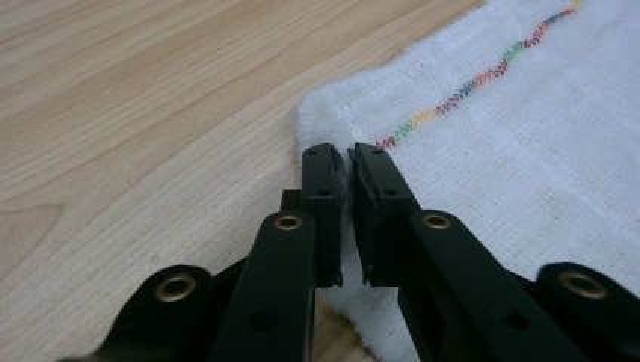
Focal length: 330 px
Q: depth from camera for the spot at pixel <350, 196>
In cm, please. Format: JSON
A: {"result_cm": 10.0}
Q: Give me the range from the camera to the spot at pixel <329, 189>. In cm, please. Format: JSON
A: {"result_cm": 8.2}
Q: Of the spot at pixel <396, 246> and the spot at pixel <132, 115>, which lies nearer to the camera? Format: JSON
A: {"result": "spot at pixel <396, 246>"}
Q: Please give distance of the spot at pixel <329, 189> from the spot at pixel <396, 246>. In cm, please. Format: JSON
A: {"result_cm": 2.1}
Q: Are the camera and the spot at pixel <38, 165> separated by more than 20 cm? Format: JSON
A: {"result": false}
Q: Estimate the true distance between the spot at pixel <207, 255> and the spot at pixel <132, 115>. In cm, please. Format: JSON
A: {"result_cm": 6.0}
